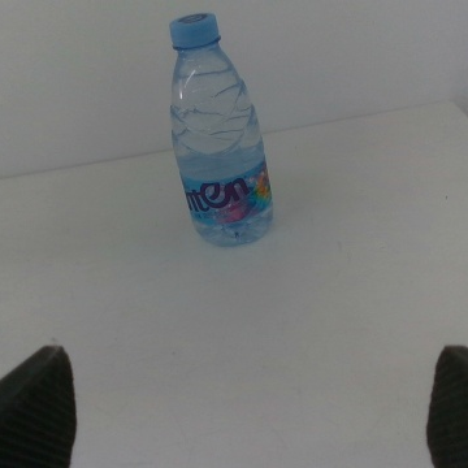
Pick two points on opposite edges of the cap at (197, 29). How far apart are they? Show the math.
Real span ≈ 3.0 cm
Endpoints: (170, 35), (216, 26)
Span in pixels = √((216 - 170)² + (35 - 26)²) = 47 px
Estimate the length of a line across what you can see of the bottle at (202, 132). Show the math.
Real span ≈ 6.3 cm
Endpoints: (171, 140), (256, 120)
Span in pixels = √((256 - 171)² + (140 - 120)²) = 87 px
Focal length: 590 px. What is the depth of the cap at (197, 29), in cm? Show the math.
Distance = focal length · real span / span in pixels = 590 · 3.0 / 47 = 37.7 cm
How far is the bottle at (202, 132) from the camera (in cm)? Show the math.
Distance = focal length · real span / span in pixels = 590 · 6.3 / 87 = 42.7 cm
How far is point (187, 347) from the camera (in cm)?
37.2
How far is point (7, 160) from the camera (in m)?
0.666
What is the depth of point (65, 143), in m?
0.656
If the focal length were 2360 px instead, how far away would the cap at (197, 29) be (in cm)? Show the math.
Distance = focal length · real span / span in pixels = 2360 · 3.0 / 47 = 150.6 cm
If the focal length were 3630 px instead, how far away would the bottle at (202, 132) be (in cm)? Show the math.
Distance = focal length · real span / span in pixels = 3630 · 6.3 / 87 = 262.9 cm
